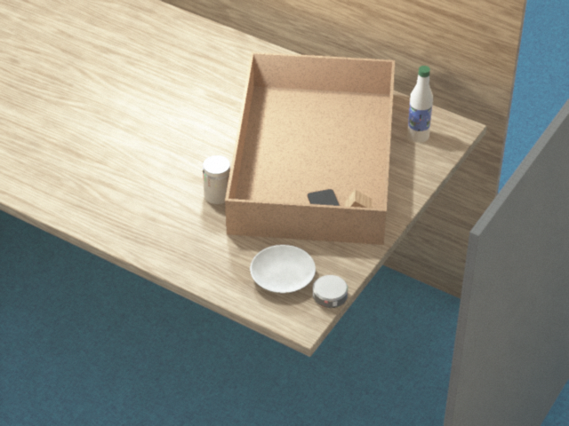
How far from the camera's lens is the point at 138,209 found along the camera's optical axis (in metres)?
3.629

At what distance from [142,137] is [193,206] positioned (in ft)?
1.018

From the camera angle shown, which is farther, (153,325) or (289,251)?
(153,325)

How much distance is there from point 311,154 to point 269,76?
31.0cm

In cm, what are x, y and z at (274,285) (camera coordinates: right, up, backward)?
(-2.5, -17.7, -343.3)

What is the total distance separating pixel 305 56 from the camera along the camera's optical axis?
3893mm

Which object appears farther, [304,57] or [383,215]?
[304,57]

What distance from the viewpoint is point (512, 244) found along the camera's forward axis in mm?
3005

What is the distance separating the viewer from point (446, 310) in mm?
4530

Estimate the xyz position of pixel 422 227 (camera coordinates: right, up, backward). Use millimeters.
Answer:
(439, -47, -4453)

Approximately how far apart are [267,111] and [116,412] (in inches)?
41.30

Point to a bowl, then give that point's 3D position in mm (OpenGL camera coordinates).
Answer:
[283, 268], at (-3, -138, -3474)

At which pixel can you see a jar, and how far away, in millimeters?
(215,179), 3575 millimeters

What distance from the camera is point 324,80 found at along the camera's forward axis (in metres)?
3.945

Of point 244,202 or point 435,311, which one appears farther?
point 435,311

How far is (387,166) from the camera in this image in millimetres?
3571

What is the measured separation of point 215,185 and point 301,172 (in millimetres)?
263

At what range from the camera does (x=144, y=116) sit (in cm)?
389.1

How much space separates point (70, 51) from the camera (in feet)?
13.455
